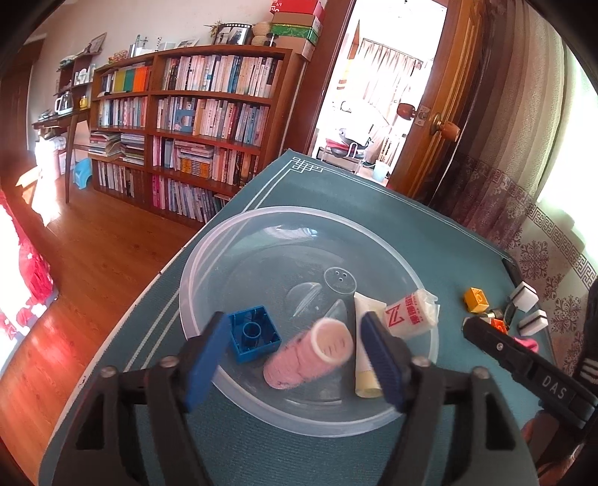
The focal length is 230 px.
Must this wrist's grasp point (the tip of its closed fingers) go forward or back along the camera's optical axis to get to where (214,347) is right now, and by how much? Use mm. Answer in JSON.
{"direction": "back", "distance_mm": 42}

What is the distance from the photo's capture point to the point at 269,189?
0.342m

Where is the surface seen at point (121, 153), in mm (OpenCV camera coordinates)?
(-1229, -723, 1161)

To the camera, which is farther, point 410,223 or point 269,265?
point 410,223

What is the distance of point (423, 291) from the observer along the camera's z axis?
0.171 meters

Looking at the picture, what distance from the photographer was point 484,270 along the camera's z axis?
356 mm

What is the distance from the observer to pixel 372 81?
9.930ft

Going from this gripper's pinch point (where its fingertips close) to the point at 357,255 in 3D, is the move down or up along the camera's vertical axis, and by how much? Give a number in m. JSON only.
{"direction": "up", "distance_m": 0.034}

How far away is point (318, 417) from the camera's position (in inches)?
4.86

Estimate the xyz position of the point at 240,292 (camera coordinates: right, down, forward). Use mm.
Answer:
(-46, 32, 190)

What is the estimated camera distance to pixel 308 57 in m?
0.793

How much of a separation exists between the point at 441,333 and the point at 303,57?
1.143 metres

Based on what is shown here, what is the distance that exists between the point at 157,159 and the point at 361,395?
1.529 meters

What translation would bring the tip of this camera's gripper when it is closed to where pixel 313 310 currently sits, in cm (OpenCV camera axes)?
(1.6, 1.3, 6.4)

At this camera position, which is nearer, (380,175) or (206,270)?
(206,270)

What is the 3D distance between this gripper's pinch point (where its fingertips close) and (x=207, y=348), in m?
0.060

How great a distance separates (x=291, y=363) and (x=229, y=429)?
0.067 meters

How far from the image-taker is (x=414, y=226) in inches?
15.43

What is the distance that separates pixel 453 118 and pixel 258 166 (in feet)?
2.896

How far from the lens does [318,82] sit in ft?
2.932

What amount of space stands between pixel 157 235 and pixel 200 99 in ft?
2.684

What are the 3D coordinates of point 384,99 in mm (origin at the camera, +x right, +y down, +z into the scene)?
(1586, -2761, 3157)

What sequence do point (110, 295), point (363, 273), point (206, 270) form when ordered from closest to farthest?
point (206, 270), point (363, 273), point (110, 295)

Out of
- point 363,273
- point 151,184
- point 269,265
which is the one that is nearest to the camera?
point 269,265

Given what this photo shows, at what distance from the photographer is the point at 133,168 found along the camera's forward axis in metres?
1.169

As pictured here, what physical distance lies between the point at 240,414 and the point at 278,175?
0.366 m

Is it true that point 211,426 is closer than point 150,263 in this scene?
Yes
